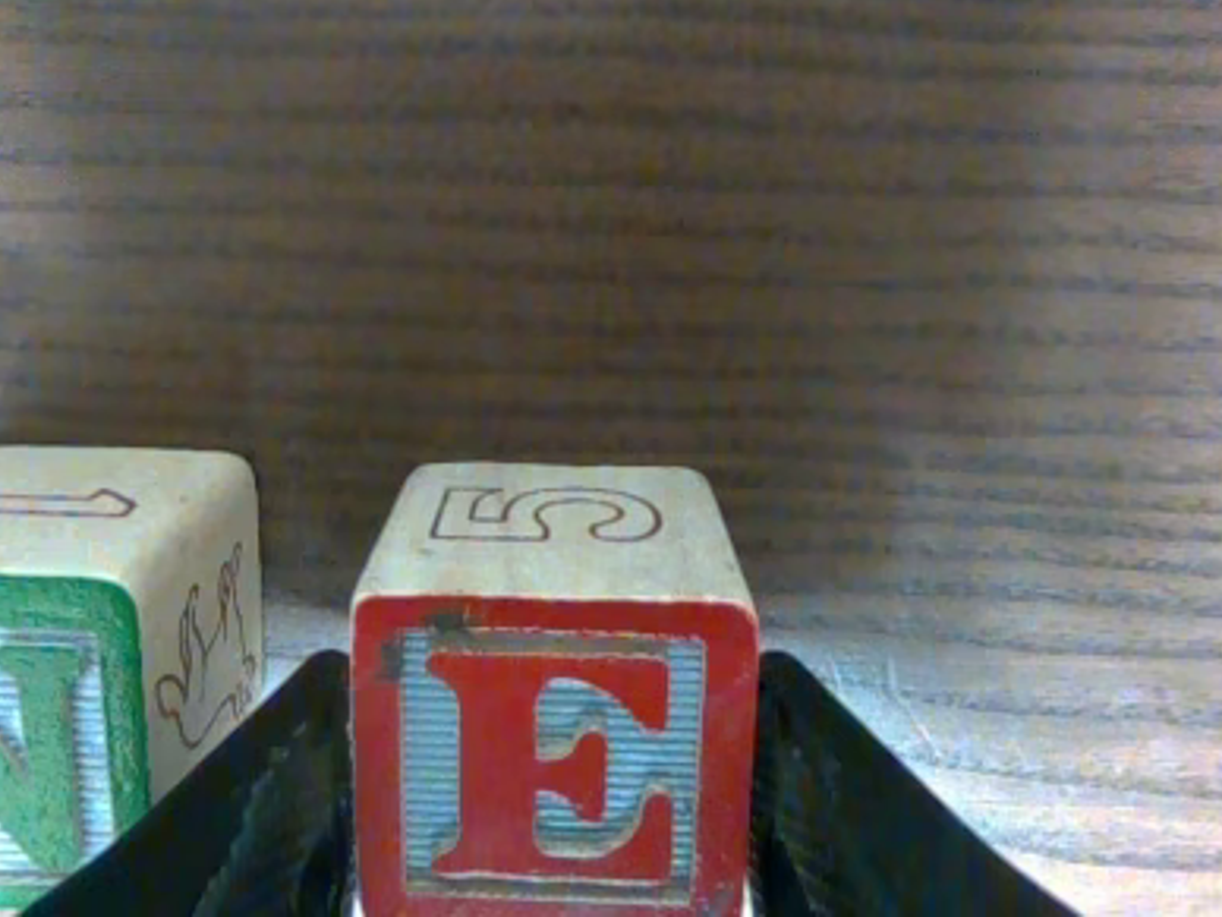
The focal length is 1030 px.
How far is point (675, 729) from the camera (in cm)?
7.5
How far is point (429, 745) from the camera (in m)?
0.075
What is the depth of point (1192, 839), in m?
0.110
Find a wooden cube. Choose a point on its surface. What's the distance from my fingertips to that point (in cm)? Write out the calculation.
Where the fingertips would meet: pixel (530, 713), depth ~ 9.5 cm
Wooden cube: pixel (549, 606), depth ~ 7.4 cm
Ahead = object depth - fingertip depth = 7.4 - 9.5 = -2.1 cm
Right of the fingertips ~ 0.2 cm
Down from the fingertips ~ -1.5 cm
Total distance = sqrt(ahead**2 + right**2 + down**2) = sqrt((-2.1)**2 + 0.2**2 + (-1.5)**2) = 2.6 cm
